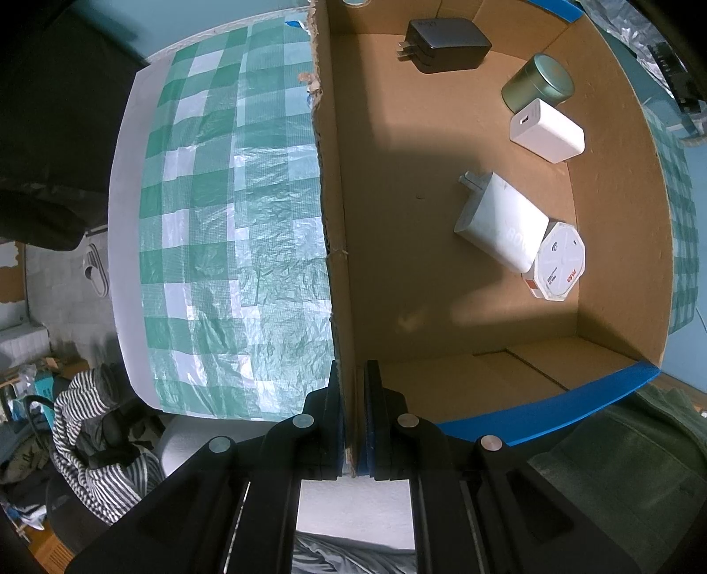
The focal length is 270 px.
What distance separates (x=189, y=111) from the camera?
0.556ft

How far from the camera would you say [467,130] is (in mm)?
174

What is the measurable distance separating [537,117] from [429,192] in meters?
0.11

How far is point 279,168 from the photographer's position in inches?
7.11

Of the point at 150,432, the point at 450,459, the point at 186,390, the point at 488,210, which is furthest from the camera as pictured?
the point at 150,432

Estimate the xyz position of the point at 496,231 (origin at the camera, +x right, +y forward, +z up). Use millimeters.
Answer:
(95, 157, 43)

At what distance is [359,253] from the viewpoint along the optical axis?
0.19m

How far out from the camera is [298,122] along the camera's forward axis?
0.17m

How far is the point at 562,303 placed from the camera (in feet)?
0.63

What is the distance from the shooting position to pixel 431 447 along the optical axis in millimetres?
67

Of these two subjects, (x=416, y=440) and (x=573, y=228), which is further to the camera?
(x=573, y=228)

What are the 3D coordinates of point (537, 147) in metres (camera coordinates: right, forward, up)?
(0.154, 0.160, 0.124)

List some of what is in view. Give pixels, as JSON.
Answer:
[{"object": "box wall", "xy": [343, 247]}]

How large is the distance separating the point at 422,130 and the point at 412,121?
0.01 m

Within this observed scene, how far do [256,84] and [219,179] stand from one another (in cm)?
9.3

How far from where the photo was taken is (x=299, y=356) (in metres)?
0.20

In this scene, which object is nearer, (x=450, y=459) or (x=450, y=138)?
(x=450, y=459)

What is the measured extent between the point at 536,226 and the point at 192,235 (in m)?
0.26
